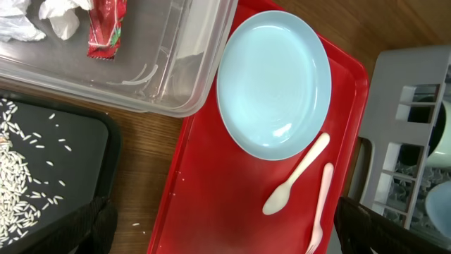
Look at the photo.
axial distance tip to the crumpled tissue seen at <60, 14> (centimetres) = 12.6
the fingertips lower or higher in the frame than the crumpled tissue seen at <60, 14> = lower
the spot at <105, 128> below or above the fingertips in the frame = above
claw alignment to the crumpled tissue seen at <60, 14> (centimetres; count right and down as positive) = -12.9, -7.4
